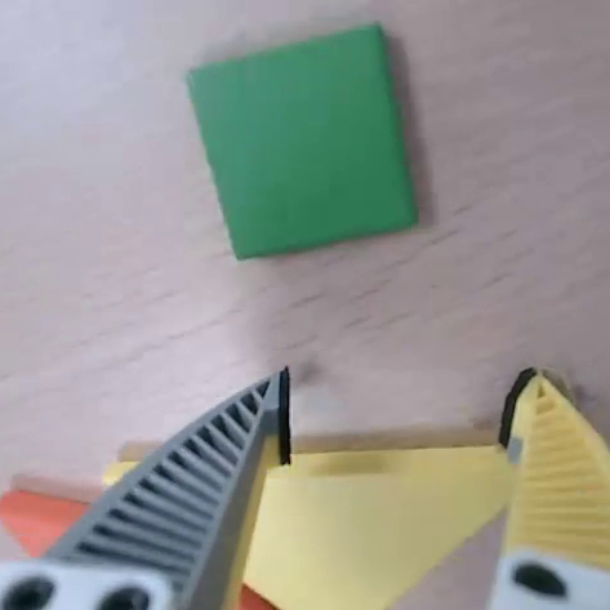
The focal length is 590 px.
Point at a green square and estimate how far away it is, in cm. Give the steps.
Position in the image: (298, 119)
Edge pixels: (283, 47), (329, 241)
Apparent size = sqrt((329 - 283)**2 + (241 - 47)**2) = 199 px
Real size ~ 3.5 cm
Depth = focal length * real size / apparent size = 590 * 3.5 / 199 = 10.4 cm
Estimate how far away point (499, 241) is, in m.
0.109
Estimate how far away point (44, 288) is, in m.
0.119
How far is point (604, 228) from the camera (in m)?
0.107
